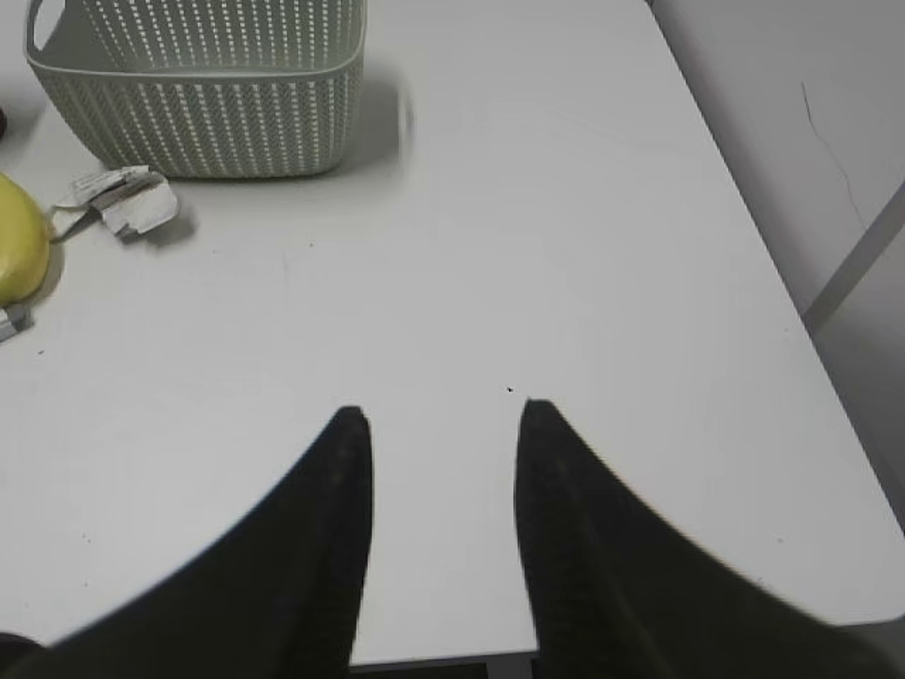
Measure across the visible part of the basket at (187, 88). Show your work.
True span: about 19.0 cm
Edges: (44, 89), (359, 89)
Span in the image = 359 - 44 = 315 px
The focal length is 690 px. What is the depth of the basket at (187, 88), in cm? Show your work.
Distance = focal length * true span / span in the image = 690 * 19.0 / 315 = 41.6 cm
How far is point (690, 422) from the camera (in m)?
0.394
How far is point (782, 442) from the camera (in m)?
0.390
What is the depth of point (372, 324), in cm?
42.3
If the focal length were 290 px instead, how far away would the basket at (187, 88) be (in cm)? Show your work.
Distance = focal length * true span / span in the image = 290 * 19.0 / 315 = 17.5 cm
